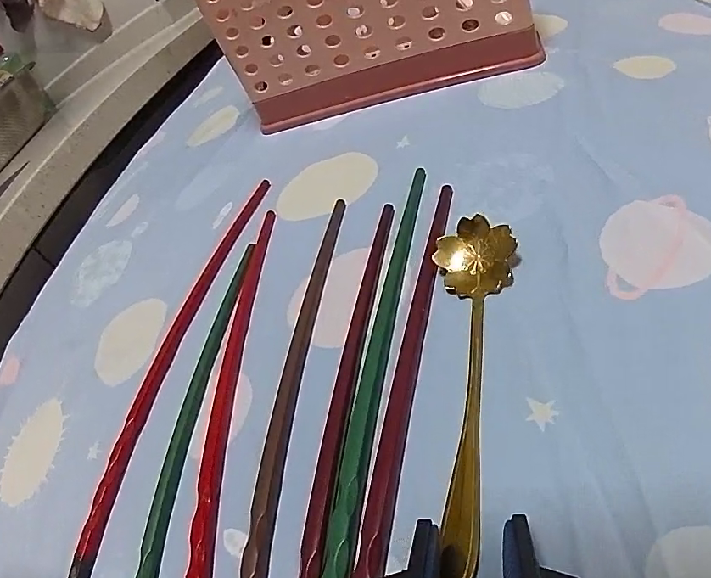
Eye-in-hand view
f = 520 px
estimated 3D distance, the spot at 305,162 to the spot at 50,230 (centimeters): 29.7
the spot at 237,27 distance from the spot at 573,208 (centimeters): 22.8
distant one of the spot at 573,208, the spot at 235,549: spot at 573,208
